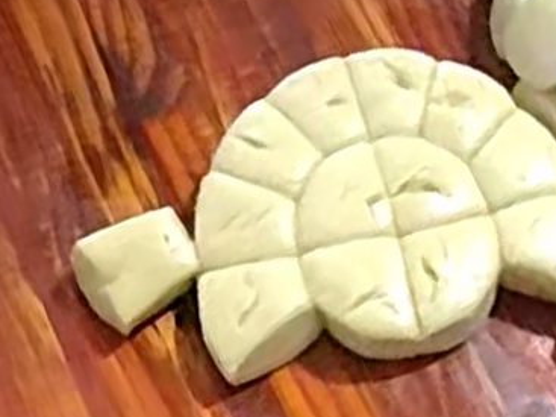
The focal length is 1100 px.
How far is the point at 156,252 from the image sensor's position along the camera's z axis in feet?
1.91

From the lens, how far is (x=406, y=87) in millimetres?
622

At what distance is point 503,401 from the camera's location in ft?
1.90

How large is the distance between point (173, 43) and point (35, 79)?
0.294 ft

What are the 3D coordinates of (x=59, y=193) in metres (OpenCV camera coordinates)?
(-0.130, -0.009, 0.645)

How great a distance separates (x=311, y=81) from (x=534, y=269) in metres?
0.16

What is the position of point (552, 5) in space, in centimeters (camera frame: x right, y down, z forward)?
(15.1, -11.2, 61.2)

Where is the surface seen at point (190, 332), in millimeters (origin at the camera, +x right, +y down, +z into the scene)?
(-49, 69, 604)

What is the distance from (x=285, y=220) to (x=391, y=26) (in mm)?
181

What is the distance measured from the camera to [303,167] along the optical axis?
0.60 m

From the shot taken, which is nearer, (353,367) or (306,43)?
(353,367)

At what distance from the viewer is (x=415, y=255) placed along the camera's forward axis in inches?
22.65

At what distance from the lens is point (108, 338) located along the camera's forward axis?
1.967ft

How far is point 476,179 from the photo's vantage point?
59.6cm

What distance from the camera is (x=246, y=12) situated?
70.2cm

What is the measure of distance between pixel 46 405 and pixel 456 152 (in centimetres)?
26.1

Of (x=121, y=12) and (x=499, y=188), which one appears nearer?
(x=499, y=188)

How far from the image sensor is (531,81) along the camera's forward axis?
2.022 feet

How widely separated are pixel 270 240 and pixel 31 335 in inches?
5.66

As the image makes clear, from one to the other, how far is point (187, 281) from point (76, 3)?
0.24 m
